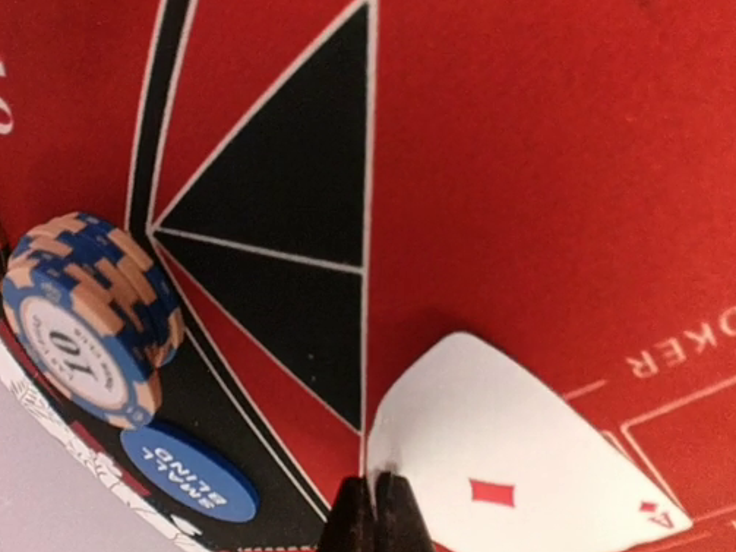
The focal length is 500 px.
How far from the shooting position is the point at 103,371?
0.08 m

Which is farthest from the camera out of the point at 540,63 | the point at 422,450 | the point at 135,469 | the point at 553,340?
the point at 135,469

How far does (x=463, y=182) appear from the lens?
0.06 m

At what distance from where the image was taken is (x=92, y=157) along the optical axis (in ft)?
0.26

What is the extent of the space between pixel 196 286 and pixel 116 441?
0.10m

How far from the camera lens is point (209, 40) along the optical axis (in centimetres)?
6.0

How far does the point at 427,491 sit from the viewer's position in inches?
4.23

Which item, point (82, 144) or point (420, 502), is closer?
point (82, 144)

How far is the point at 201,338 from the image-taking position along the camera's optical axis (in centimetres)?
9.9

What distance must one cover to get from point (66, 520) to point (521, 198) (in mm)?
285

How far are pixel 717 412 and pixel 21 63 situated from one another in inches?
5.59

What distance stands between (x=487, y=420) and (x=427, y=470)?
2.3 cm

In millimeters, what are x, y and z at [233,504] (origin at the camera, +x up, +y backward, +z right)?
(-71, -140, -41)

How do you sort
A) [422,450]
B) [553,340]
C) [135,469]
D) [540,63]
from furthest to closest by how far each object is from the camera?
[135,469]
[422,450]
[553,340]
[540,63]

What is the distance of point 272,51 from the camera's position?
59mm

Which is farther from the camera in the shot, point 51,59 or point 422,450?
point 422,450

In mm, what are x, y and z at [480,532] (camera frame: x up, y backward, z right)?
(-65, -113, 28)

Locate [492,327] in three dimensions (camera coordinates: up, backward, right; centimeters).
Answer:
(-0.8, -7.4, 1.9)

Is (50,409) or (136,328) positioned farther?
(50,409)

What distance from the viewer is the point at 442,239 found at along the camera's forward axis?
2.69 inches

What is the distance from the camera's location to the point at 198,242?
0.273ft

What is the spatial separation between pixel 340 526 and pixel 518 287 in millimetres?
48

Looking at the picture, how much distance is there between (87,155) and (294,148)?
0.144 ft
